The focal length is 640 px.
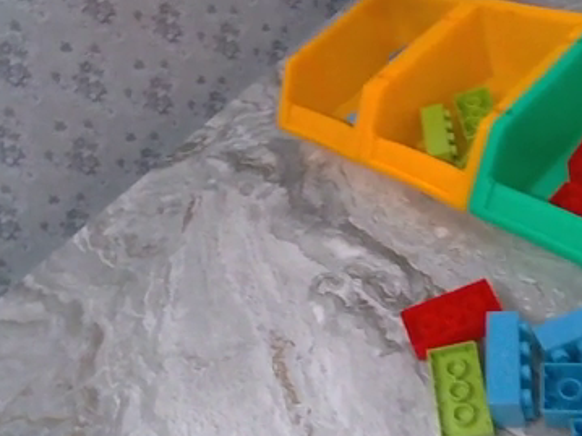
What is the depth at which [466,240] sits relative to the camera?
0.483 m

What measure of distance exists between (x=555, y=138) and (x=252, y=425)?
0.313m

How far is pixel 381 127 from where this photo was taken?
539 millimetres

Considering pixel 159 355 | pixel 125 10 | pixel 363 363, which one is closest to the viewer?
pixel 363 363

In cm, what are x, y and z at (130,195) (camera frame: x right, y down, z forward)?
(-17.7, -2.5, 70.9)

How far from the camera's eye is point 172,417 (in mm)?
477

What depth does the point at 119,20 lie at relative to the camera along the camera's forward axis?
72.0 centimetres

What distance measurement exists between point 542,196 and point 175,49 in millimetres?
484

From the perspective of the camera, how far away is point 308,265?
20.86 inches

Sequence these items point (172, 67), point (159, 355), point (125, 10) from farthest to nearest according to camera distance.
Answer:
1. point (172, 67)
2. point (125, 10)
3. point (159, 355)

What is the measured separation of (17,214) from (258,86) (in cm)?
31.4

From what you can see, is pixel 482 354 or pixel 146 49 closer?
pixel 482 354

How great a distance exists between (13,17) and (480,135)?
484mm

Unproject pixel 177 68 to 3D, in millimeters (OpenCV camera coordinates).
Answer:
(-138, -182, 785)

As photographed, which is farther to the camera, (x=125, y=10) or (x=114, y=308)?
(x=125, y=10)

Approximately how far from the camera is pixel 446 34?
54.6 cm

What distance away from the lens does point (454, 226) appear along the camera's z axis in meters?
0.497

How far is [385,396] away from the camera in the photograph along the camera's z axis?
1.374 feet

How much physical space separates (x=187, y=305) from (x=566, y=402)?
320mm

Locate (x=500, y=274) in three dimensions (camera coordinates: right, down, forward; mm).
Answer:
(151, 41, 450)

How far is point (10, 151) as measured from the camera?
27.33 inches

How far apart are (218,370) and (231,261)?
0.369 feet

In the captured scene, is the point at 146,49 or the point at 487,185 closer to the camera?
the point at 487,185
